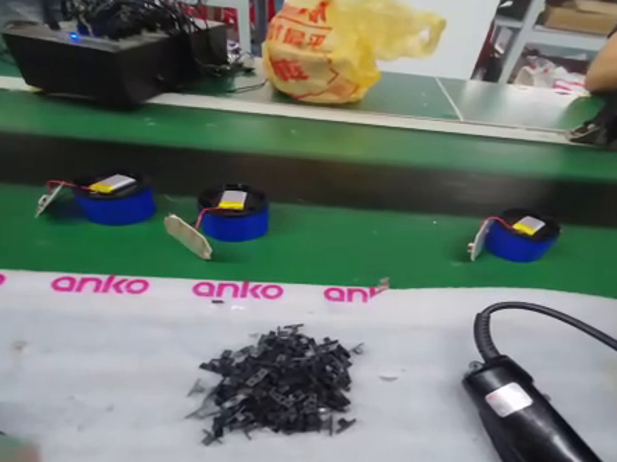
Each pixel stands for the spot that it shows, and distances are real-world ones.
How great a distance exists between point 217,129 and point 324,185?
18.3 centimetres

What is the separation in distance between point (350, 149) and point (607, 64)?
2.210ft

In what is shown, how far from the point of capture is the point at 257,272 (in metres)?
0.37

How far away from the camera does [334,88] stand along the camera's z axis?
65.5cm

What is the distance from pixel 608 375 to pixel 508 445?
0.11 metres

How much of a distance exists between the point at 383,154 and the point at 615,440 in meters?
0.49

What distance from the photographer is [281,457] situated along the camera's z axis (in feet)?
0.74

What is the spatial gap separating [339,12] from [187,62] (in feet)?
0.74

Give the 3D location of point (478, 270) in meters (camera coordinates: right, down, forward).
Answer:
(0.154, 0.048, 0.376)

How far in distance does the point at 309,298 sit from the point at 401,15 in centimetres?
58.2

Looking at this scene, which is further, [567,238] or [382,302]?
[567,238]

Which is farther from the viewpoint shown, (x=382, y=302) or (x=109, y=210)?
(x=109, y=210)

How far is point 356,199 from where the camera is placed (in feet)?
1.72

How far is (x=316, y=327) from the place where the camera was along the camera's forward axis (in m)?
0.29

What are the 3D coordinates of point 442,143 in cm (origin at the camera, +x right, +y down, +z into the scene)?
(19.3, -16.5, 61.7)

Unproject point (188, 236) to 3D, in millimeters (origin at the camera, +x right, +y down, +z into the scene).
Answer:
(-91, 7, 352)

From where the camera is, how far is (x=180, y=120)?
0.60m

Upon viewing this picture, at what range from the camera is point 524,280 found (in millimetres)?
372

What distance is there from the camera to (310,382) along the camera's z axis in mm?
248

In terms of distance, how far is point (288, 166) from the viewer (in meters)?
0.51
